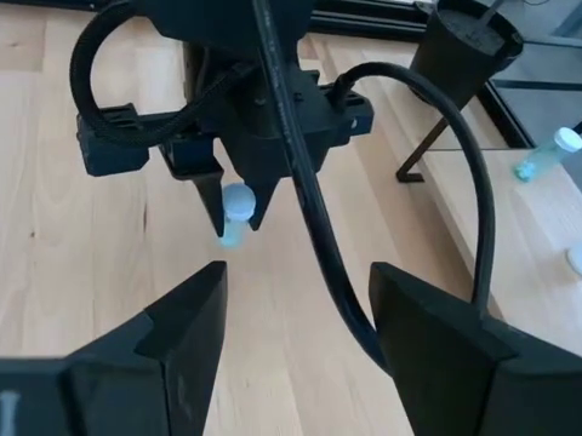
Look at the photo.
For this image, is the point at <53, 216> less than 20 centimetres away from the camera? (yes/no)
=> no
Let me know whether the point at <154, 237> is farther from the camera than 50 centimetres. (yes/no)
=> no
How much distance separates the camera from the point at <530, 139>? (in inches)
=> Estimated at 21.7 inches.
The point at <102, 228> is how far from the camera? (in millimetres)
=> Depth: 321 millimetres.
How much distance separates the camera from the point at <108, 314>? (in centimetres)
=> Approximately 29.0 centimetres.
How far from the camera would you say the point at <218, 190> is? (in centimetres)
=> 25.4 centimetres.
